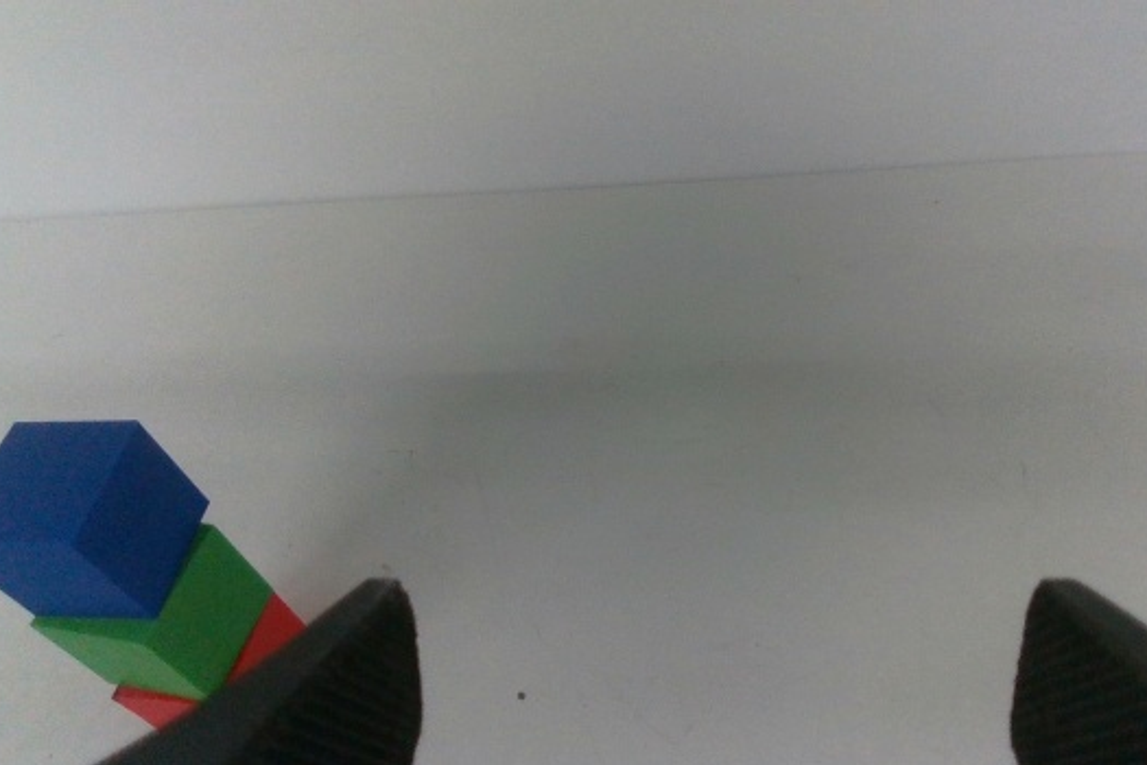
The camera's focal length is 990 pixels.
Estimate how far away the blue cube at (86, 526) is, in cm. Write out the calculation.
Real size ~ 6.9 cm
Endpoints: (86, 422), (86, 615)
Apparent size = 615 - 422 = 193 px
Depth = focal length * real size / apparent size = 990 * 6.9 / 193 = 35.4 cm
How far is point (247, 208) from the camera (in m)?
0.670
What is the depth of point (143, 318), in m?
0.610
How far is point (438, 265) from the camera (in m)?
0.613
